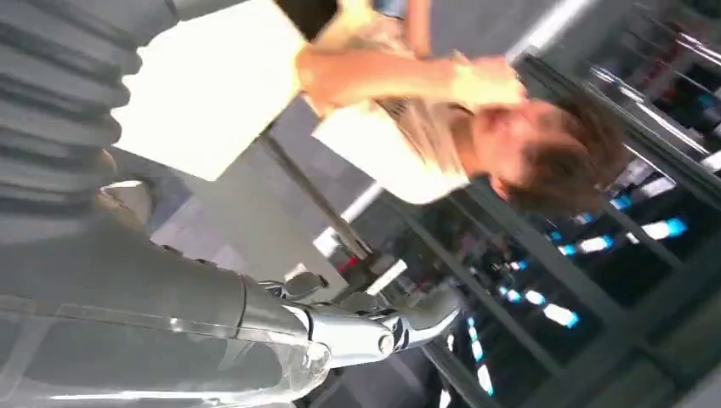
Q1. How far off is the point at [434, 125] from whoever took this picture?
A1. Looking through the camera, the point at [434, 125] is about 28.9 inches away.

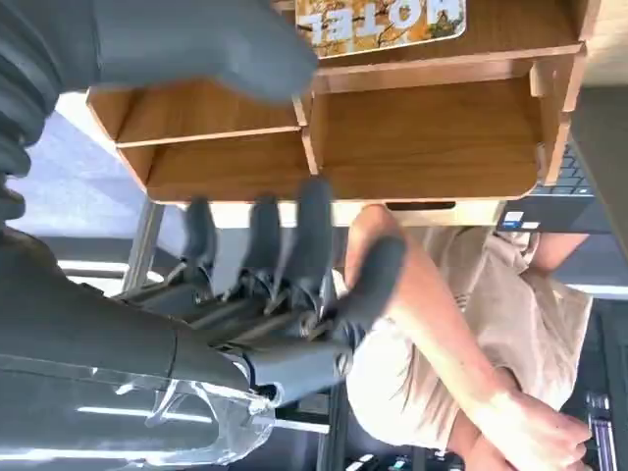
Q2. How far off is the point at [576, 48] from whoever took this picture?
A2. Looking through the camera, the point at [576, 48] is about 5.5 inches away.

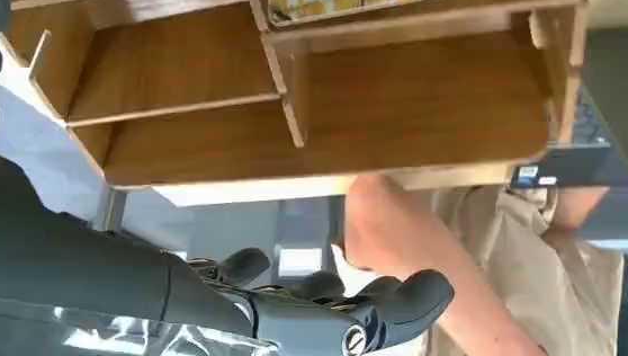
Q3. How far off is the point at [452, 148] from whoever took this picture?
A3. Looking through the camera, the point at [452, 148] is about 7.3 inches away.

